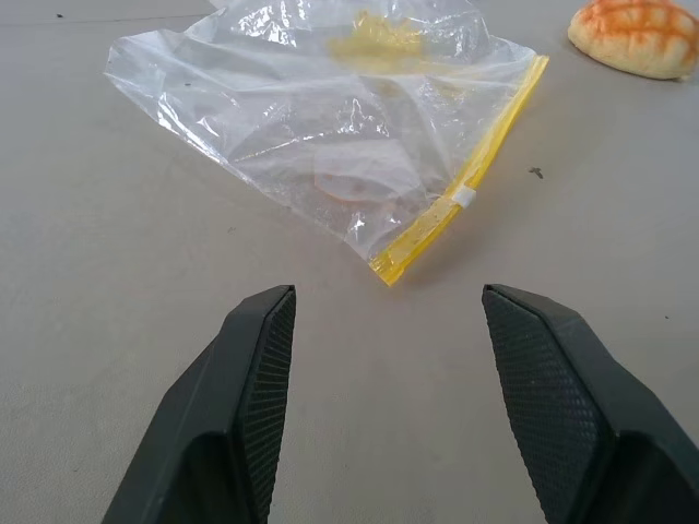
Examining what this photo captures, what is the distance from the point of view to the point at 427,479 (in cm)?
11.0

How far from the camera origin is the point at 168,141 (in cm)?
20.9

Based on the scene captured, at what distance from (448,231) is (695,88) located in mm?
297

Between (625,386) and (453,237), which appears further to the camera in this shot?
(453,237)

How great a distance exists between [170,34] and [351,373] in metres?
0.24

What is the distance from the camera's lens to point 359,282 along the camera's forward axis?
0.16 meters

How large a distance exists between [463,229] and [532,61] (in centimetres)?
17.3

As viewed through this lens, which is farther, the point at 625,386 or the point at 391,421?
the point at 391,421

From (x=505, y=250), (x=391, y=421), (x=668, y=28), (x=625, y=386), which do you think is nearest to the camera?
(x=625, y=386)

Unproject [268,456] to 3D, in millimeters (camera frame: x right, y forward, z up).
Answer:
(-13, 70, -31)

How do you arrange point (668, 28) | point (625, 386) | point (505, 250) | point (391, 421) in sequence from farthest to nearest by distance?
point (668, 28) → point (505, 250) → point (391, 421) → point (625, 386)

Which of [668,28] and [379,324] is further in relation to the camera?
[668,28]

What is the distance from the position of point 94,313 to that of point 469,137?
19.1 centimetres

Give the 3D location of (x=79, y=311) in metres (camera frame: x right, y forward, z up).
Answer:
(-0.090, 0.143, -0.015)

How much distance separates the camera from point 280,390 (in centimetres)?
7.8

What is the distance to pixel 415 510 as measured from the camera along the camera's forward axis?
10.4cm

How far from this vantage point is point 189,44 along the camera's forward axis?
257 mm

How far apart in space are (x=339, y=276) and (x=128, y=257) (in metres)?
0.08

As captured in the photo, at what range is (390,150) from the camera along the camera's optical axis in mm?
215

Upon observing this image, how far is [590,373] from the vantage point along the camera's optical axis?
6.4 cm

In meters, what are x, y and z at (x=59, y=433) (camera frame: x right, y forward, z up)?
(-0.080, 0.117, -0.046)

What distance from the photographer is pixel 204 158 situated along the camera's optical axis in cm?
20.2

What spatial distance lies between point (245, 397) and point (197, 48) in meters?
0.25
